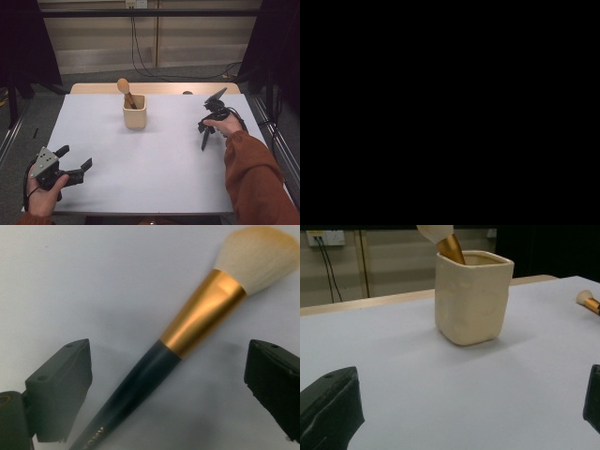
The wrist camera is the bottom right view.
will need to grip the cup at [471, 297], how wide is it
Around 9.6 centimetres.
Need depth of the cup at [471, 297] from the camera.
Around 29.2 centimetres.
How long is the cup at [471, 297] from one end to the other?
Around 13.6 centimetres.
